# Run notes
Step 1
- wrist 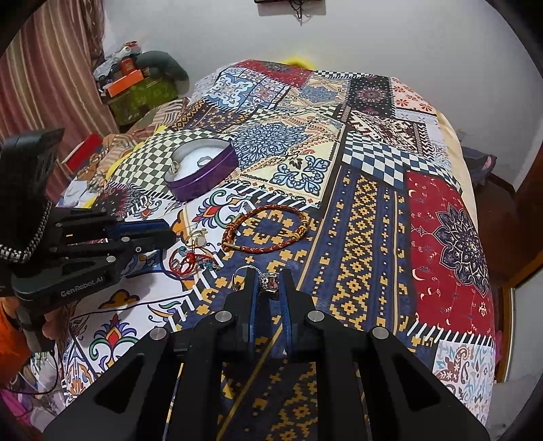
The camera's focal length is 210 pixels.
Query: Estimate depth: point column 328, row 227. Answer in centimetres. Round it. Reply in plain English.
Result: It's about 18 cm away.
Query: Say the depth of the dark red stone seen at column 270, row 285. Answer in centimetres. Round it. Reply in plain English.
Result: The depth is 13 cm.
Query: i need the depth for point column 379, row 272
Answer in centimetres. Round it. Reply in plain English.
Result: Around 14 cm.
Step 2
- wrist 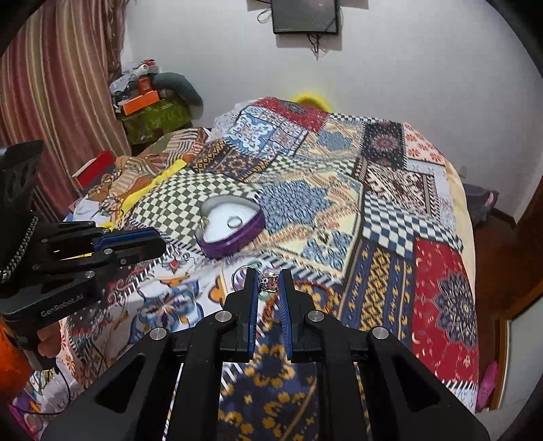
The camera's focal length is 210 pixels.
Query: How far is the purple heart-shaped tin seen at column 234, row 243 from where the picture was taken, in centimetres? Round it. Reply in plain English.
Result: 28 cm, roughly.
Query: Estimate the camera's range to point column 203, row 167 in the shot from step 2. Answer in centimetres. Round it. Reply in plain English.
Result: That's 49 cm.
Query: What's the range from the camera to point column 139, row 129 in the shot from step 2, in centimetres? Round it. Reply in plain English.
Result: The camera is 134 cm from point column 139, row 129 in the shot from step 2.
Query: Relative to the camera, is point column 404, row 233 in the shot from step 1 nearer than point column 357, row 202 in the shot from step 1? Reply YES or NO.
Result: YES
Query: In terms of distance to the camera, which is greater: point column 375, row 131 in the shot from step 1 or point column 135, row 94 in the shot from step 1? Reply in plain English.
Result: It's point column 135, row 94 in the shot from step 1.
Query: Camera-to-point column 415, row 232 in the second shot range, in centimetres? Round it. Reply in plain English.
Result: 26 cm.
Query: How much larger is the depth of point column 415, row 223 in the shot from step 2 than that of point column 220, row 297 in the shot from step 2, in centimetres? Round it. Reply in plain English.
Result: 6 cm, approximately.
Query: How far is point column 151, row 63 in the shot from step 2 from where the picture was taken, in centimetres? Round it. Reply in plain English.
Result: I'd estimate 117 cm.
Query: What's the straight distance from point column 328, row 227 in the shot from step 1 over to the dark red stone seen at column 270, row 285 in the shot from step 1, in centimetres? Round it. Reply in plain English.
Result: Straight line: 8 cm.
